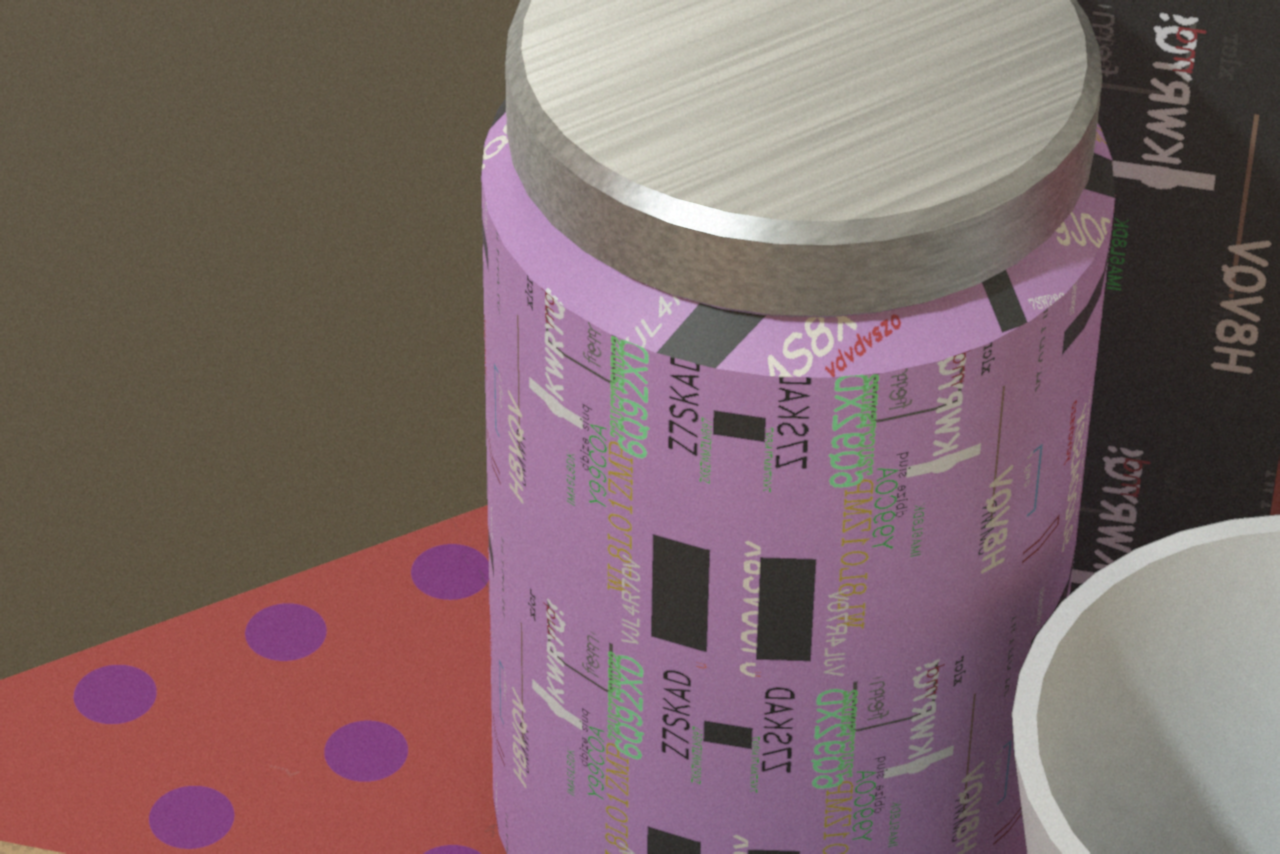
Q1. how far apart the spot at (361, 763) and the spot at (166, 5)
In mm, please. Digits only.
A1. 391

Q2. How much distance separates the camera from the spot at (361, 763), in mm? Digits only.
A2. 612

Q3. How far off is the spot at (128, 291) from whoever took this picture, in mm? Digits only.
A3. 1015

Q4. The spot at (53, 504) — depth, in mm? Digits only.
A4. 1047

